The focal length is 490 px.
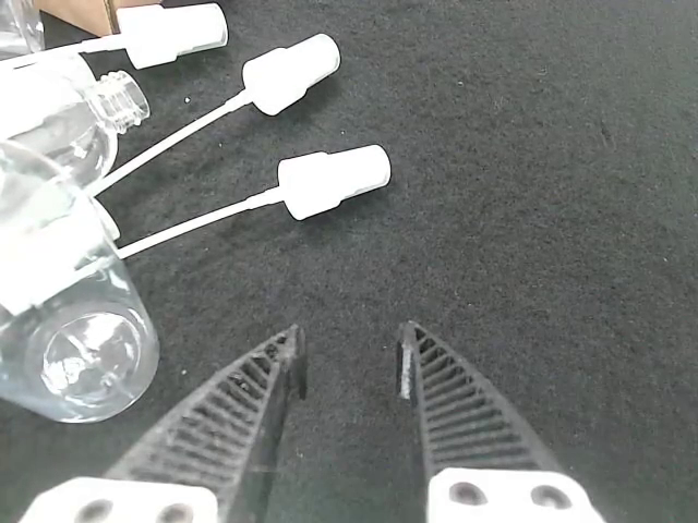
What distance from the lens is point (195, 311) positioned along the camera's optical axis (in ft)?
0.57

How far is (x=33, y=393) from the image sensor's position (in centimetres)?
13.8

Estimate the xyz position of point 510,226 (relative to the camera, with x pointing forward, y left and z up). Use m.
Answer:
(0.213, -0.072, 0.013)

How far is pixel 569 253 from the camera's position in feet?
0.70

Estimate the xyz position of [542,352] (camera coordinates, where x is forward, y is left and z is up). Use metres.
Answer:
(0.194, -0.078, -0.037)

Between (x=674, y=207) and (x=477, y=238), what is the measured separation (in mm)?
104

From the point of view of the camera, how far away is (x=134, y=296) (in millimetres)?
160

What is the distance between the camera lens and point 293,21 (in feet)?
0.77

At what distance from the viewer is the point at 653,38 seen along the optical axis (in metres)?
0.28

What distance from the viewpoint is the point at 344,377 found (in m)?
0.18

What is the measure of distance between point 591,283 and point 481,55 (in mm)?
124

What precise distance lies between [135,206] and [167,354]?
0.188 feet

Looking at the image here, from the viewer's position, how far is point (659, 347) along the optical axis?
0.20m

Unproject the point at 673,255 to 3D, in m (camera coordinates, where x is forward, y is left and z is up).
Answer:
(0.223, -0.148, 0.001)

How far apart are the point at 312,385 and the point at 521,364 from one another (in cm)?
8.1

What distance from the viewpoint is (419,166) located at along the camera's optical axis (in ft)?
0.71

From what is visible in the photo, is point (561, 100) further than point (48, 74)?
Yes

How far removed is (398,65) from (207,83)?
0.09 metres

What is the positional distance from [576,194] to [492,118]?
0.170ft

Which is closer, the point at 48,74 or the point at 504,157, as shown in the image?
the point at 48,74
